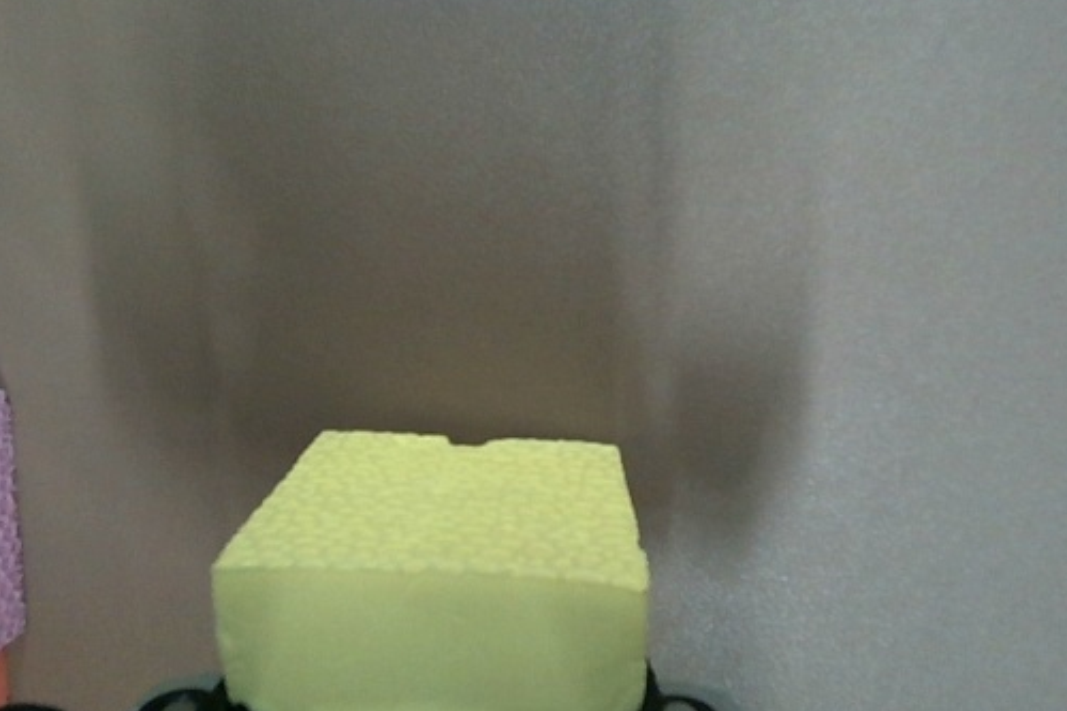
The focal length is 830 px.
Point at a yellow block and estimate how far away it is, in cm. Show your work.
Location: (432, 601)
Endpoints: (220, 643), (645, 643)
Apparent span = 645 - 220 = 425 px
Real span ≈ 5.9 cm
Distance from the camera = focal length × real span / apparent span = 830 × 5.9 / 425 = 11.5 cm
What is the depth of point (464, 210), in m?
0.161
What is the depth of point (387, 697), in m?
0.114
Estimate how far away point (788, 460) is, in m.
0.160
